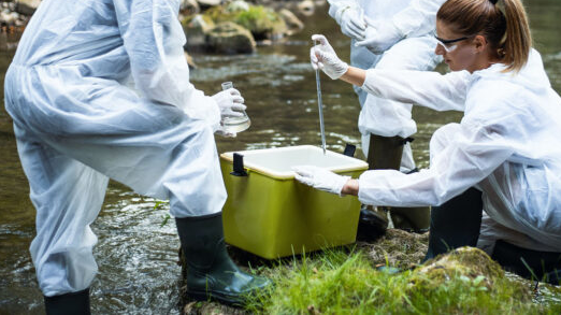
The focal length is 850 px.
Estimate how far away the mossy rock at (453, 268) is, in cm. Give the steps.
Edges: (415, 270), (505, 273)
Physical span ~ 28.5 cm
Span in the image = sqrt((505 - 415)**2 + (273 - 270)**2) = 90 px
Depth = focal length * physical span / span in the image = 850 * 28.5 / 90 = 269.2 cm
